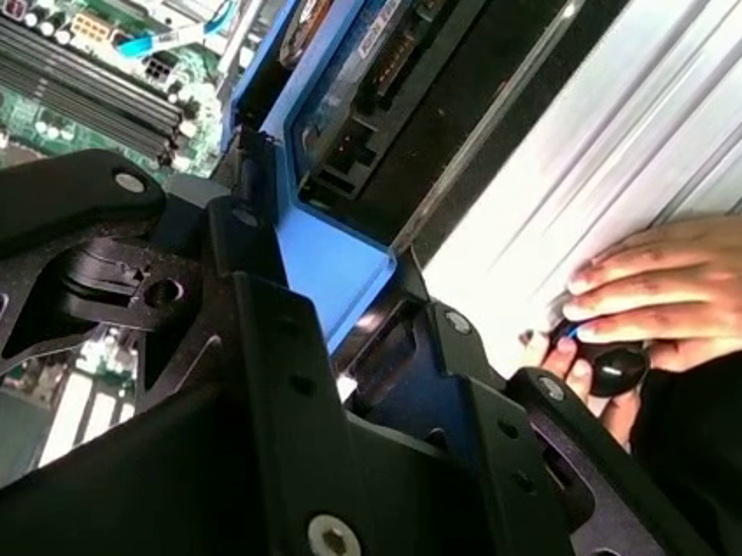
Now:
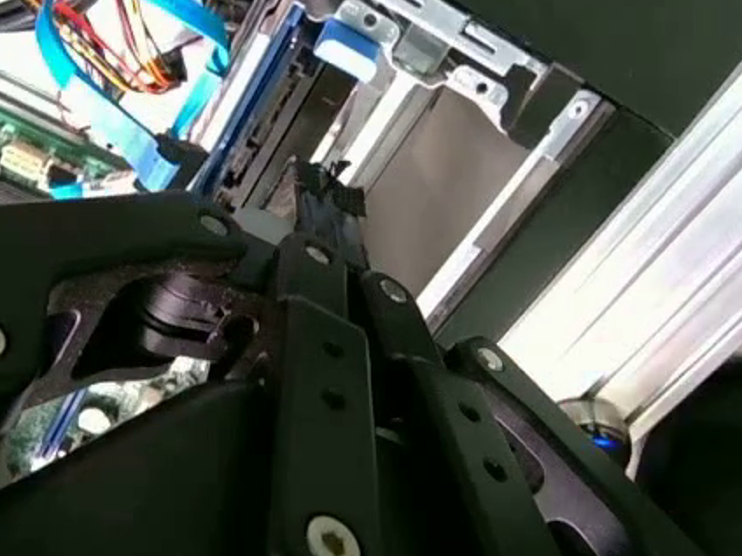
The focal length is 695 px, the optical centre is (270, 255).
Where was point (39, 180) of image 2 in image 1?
[103, 48]
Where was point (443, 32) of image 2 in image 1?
out of view
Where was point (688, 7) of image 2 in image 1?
out of view
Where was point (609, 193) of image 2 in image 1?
out of view
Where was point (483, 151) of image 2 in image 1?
out of view
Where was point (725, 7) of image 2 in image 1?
out of view
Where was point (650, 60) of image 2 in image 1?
out of view
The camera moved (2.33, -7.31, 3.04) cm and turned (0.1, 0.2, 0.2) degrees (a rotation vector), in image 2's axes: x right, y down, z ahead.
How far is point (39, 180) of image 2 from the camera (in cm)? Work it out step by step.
Match in image 1: (103, 48)
Lens distortion: small
Corrected for the turn = (103, 48) rotated by (-0.1, -0.2, -0.2) degrees = (100, 50)
Disparity in y = 50 - 180 = -130 px
Pixels from centre = 50 - 255 = -205 px
Depth = (focal length × move down - pixels from centre × move ahead) / disparity = (695 × (-7.31) - (-205) × 3.04) / (-130) = (-5080.45 - (-623.2)) / (-130) = -4457.25 / (-130) = 34.3 cm
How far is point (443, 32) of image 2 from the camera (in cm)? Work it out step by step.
Match in image 1: out of view, so can't triangulate
Depth by eye ≈ 16.8 cm
